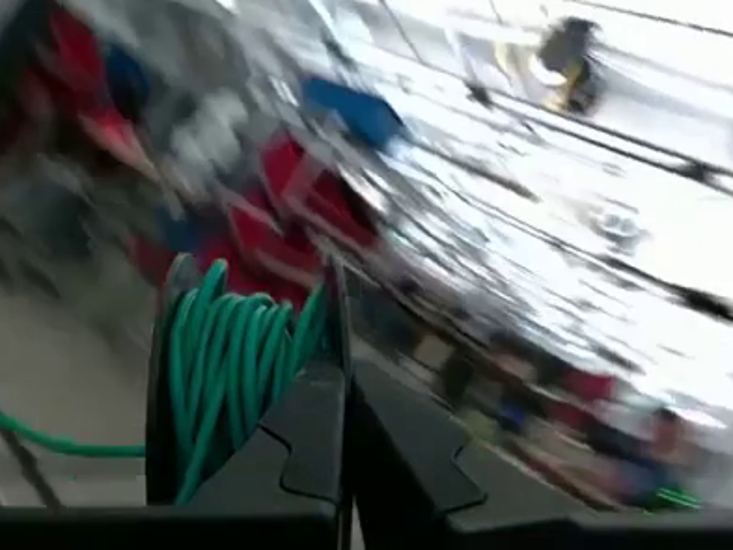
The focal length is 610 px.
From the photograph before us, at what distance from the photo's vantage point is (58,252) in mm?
3594

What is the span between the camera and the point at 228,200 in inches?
130.42

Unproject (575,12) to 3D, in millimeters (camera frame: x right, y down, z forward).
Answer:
(942, -1208, 2912)

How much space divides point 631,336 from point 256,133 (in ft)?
7.430

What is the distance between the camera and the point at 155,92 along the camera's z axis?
3703 millimetres

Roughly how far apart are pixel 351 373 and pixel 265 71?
12.431ft

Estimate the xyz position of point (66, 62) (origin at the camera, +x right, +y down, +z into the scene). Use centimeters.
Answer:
(-200.0, -141.8, 378.6)

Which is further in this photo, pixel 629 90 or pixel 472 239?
pixel 472 239

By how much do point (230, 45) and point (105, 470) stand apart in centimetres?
261.9

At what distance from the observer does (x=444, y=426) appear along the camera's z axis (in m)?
0.078

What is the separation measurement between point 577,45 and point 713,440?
74.04 inches

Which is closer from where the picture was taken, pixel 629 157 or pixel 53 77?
pixel 629 157

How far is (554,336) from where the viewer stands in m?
3.407

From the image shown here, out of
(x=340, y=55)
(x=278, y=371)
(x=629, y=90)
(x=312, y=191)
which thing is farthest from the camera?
(x=340, y=55)

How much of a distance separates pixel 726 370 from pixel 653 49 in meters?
1.482

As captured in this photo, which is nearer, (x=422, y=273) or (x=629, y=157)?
(x=629, y=157)

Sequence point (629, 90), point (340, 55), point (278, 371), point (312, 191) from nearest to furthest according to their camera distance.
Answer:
point (278, 371)
point (629, 90)
point (312, 191)
point (340, 55)

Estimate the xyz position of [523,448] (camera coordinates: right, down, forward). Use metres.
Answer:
(0.587, 0.665, 2.406)

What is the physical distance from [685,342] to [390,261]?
152.4 cm

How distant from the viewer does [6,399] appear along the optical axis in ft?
7.257

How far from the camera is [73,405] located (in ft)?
8.223

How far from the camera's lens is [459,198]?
11.466 ft

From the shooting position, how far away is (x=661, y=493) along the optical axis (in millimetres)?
2328
